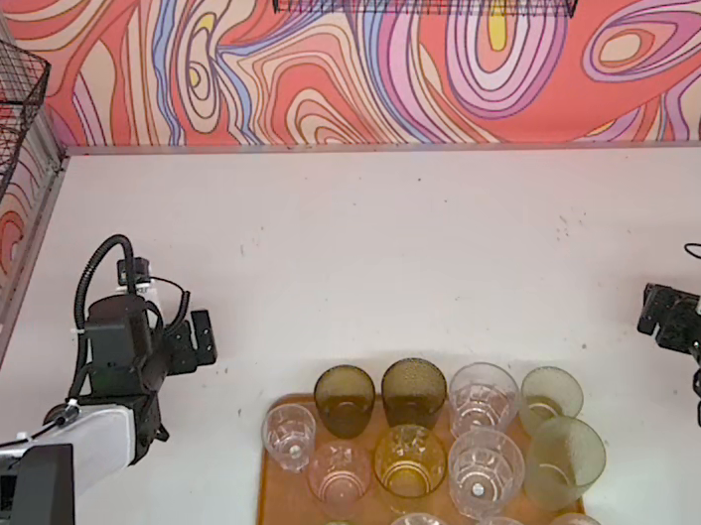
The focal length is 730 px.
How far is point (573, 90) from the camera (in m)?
1.194
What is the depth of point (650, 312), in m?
0.875
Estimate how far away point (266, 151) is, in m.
1.270
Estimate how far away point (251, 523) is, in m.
0.844
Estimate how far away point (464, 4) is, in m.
1.079
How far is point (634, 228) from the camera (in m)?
1.133
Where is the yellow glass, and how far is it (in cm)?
(410, 461), 87.9 cm
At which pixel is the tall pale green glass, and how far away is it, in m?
(564, 458), 0.876 m
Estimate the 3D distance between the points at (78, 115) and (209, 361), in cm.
56.4
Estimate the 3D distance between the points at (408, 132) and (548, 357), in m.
0.470
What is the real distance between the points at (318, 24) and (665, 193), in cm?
61.4
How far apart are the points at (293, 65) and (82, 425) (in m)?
0.694
